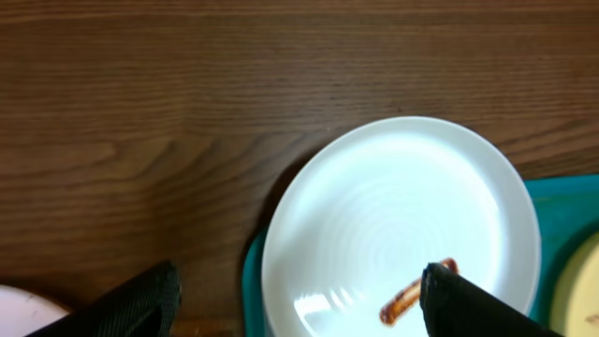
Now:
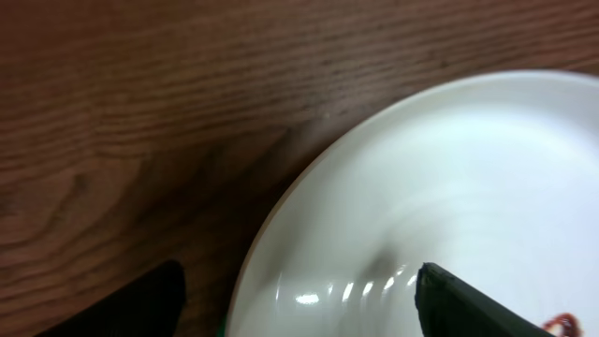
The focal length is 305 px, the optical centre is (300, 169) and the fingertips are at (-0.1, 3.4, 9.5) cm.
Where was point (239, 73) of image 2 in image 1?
[280, 96]
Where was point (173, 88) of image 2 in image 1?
[240, 98]
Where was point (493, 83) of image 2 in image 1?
[422, 123]
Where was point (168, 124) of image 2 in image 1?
[233, 119]
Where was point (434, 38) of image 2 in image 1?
[395, 95]
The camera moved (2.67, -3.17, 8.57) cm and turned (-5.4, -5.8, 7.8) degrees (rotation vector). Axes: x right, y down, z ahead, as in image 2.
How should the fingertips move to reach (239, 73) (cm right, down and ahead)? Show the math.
Match in image 1: (280, 96)
Lens distortion: small
Corrected for the turn = (280, 96) rotated by (5.4, 5.8, -7.8) degrees = (299, 67)
Disparity in x = 299 - 239 = 60 px
Pixels from centre = 299 - 300 = -1 px
Depth = (focal length × move right - pixels from centre × move ahead) / disparity = (305 × 2.67 - (-1) × 8.57) / 60 = (814.35 - (-8.57)) / 60 = 822.92 / 60 = 13.7 cm
Right of the camera = (x - centre x) × depth / focal length = (239 - 300) × 13.7 / 305 = -2.7 cm
Down from the camera = (y - centre y) × depth / focal length = (73 - 169) × 13.7 / 305 = -4.3 cm
From the fingertips = (right, down, depth) - fingertips = (-2.7, -4.3, 13.7) - (-0.1, 3.4, 9.5) = (-2.6, -7.7, 4.2) cm
Between the fingers? no
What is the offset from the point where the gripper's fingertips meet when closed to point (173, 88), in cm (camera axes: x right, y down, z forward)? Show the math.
Match in image 1: (240, 98)
Lens distortion: small
Corrected for the turn = (240, 98) rotated by (5.4, 5.8, -7.8) degrees = (259, 75)
Disparity in x = 259 - 173 = 86 px
Pixels from centre = 259 - 300 = -41 px
Depth = (focal length × move right - pixels from centre × move ahead) / disparity = (305 × 2.67 - (-41) × 8.57) / 86 = (814.35 - (-351.37)) / 86 = 1165.72 / 86 = 13.6 cm
Right of the camera = (x - centre x) × depth / focal length = (173 - 300) × 13.6 / 305 = -5.7 cm
Down from the camera = (y - centre y) × depth / focal length = (88 - 169) × 13.6 / 305 = -3.6 cm
From the fingertips = (right, down, depth) - fingertips = (-5.7, -3.6, 13.6) - (-0.1, 3.4, 9.5) = (-5.6, -7.0, 4.1) cm
Between the fingers? no
